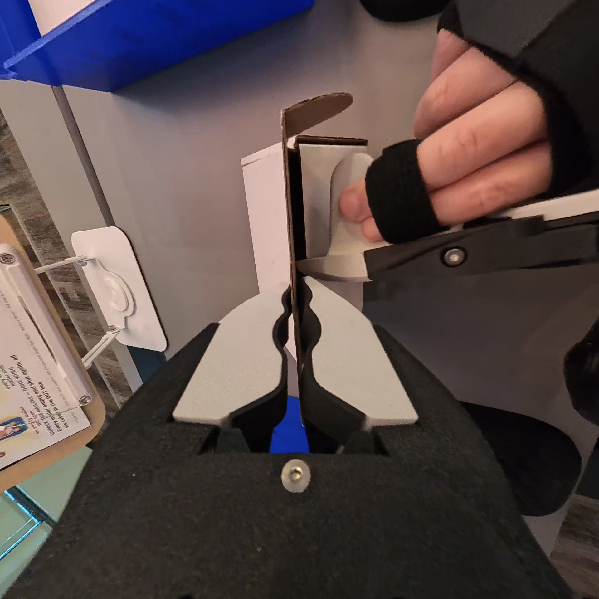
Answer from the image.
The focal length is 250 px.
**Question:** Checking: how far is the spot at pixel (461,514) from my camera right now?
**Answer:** 45 mm.

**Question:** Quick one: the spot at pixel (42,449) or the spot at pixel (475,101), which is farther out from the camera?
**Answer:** The spot at pixel (42,449).

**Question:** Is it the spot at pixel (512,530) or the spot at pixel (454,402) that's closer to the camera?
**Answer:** The spot at pixel (512,530).

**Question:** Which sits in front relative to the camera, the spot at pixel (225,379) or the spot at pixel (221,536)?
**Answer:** The spot at pixel (221,536).

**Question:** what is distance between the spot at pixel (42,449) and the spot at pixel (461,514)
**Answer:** 478 mm.

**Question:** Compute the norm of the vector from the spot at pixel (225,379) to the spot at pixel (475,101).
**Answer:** 126 mm.

